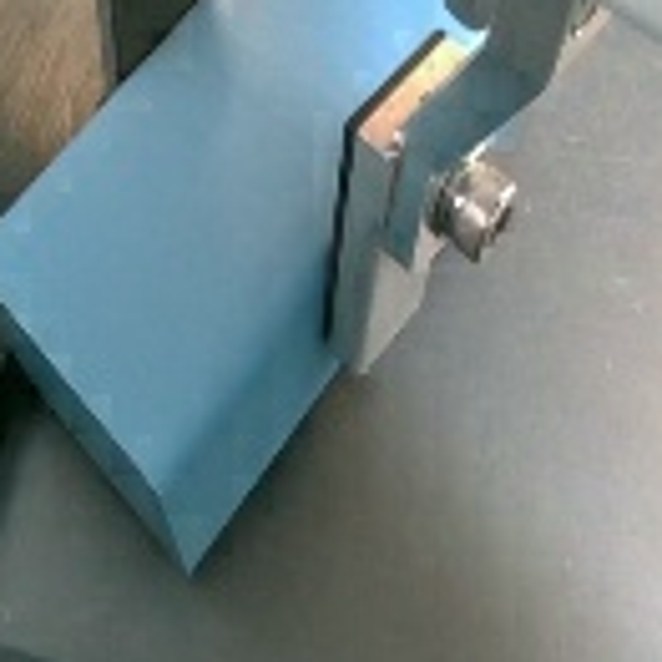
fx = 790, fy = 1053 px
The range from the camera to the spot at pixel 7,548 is 14.0 cm.
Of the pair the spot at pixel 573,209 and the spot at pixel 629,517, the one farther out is the spot at pixel 573,209.
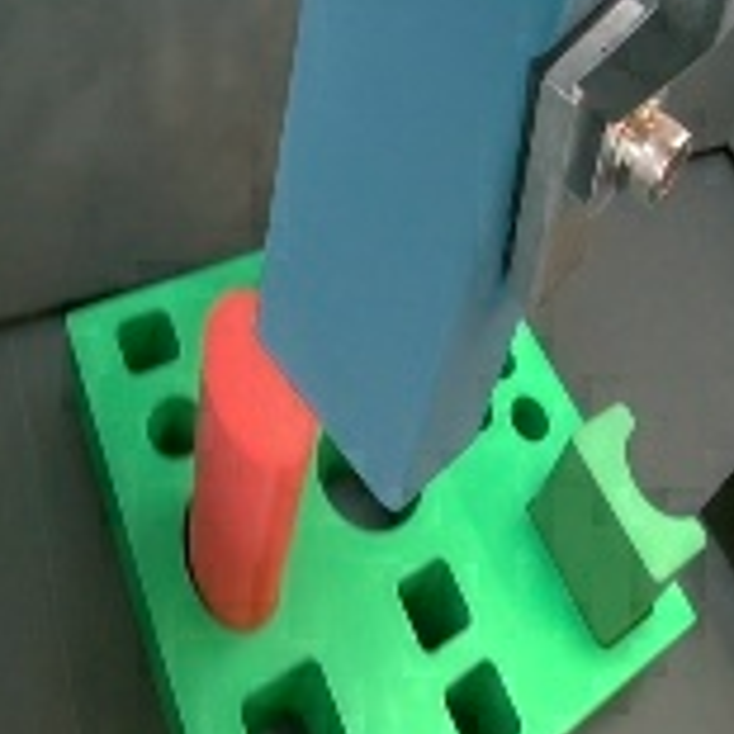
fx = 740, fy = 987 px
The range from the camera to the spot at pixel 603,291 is 52.6 cm.
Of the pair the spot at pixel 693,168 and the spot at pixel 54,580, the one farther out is the spot at pixel 693,168.
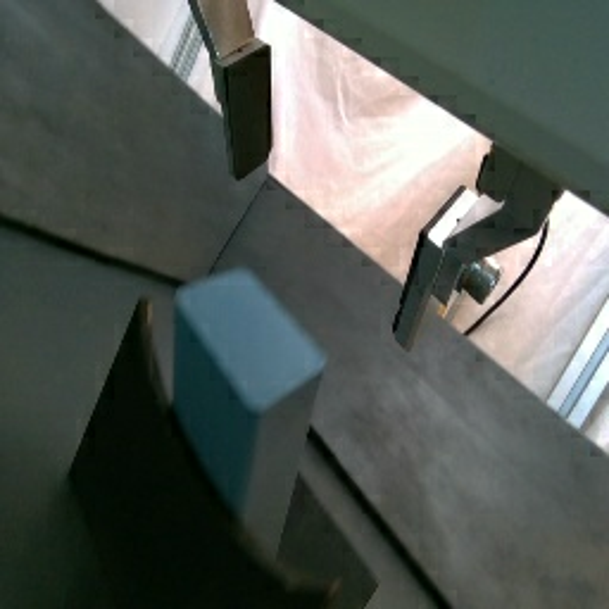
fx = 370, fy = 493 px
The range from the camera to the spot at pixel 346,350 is 41.4 cm.
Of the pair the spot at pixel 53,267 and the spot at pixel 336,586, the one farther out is the spot at pixel 53,267.
